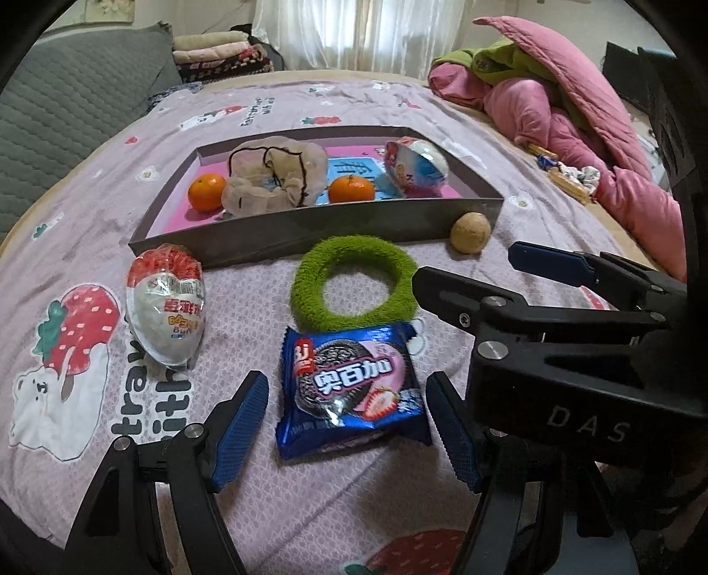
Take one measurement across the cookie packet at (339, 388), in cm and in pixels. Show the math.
Real span ≈ 5.9 cm
Opposite edges: (283, 394), (417, 380)
Span in the image = sqrt((417 - 283)^2 + (394 - 380)^2) = 135 px
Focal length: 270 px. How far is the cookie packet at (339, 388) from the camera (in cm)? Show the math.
Distance = focal length * real span / span in the image = 270 * 5.9 / 135 = 11.8 cm
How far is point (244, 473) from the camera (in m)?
0.101
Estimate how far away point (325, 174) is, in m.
0.180
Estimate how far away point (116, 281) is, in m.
0.161
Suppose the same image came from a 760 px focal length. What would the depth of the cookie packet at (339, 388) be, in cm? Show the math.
Distance = focal length * real span / span in the image = 760 * 5.9 / 135 = 33.2 cm
